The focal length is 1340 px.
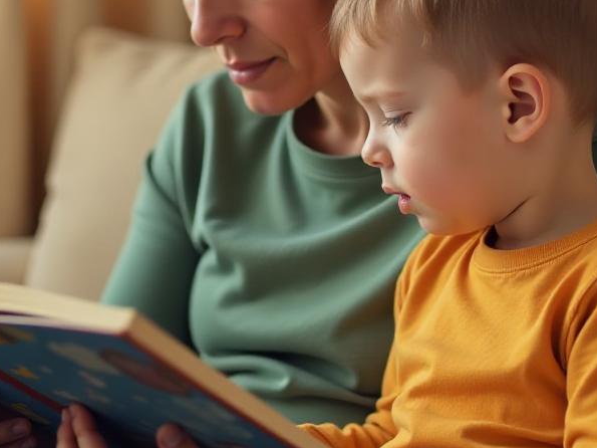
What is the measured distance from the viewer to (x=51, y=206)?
187cm

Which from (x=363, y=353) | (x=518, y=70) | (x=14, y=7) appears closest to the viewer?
(x=518, y=70)

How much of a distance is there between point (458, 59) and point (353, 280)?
33cm

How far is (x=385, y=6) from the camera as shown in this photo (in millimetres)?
1072

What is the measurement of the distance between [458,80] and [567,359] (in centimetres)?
23

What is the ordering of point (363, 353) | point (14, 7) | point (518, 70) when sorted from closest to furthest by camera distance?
point (518, 70) → point (363, 353) → point (14, 7)

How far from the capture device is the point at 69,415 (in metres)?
0.96

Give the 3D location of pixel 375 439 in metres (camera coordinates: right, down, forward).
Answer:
(0.07, 0.19, 1.17)

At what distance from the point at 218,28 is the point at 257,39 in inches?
1.6

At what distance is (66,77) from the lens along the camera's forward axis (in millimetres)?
2130

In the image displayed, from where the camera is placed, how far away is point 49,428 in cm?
108

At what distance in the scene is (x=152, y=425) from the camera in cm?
91

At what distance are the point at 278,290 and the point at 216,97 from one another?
0.85ft

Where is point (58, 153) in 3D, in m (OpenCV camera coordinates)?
(-0.35, -0.10, 1.93)

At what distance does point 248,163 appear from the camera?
1456mm

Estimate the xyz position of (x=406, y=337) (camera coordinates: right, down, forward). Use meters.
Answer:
(0.09, 0.10, 1.16)

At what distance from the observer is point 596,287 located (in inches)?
38.8

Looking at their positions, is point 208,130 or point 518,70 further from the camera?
point 208,130

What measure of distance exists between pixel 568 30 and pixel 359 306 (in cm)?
35

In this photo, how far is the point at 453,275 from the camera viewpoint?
114cm

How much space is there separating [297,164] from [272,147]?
56 millimetres

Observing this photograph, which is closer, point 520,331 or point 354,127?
point 520,331

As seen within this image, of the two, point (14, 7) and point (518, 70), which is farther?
point (14, 7)
